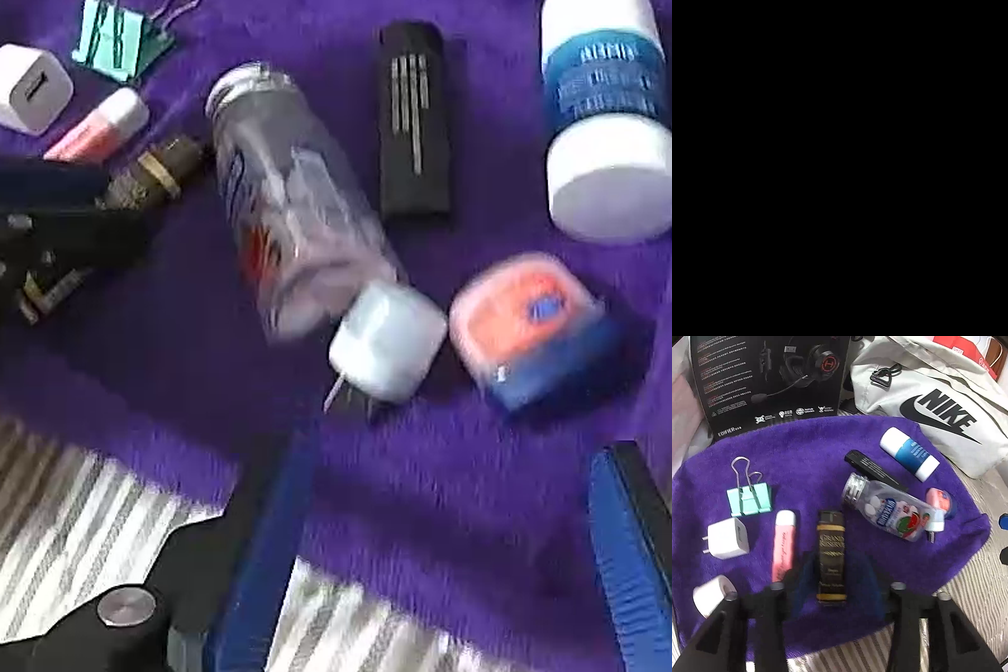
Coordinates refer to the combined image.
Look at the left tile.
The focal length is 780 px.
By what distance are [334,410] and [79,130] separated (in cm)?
14.0

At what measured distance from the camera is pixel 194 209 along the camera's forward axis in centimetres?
23.9

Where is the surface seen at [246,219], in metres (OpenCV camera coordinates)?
(-0.023, -0.029, 0.196)

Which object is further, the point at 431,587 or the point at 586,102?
the point at 586,102

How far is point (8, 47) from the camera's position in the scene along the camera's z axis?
274mm

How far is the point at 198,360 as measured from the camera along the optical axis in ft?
0.702

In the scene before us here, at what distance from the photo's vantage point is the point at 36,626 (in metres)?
0.194

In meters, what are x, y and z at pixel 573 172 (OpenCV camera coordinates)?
(0.056, -0.038, 0.175)

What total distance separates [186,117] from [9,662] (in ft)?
0.697

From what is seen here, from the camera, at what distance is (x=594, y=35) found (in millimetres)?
188

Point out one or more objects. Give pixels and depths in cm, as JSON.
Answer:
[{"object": "small orange-blue case", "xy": [535, 332], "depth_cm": 17.0}]

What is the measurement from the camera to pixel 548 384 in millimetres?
165

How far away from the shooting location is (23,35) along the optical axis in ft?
1.022

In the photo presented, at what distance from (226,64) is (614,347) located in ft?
0.572

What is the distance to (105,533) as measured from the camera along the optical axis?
201 millimetres

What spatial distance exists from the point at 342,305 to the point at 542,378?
0.054 meters

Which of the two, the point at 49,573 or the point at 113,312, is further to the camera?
the point at 113,312

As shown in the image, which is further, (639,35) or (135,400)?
(135,400)
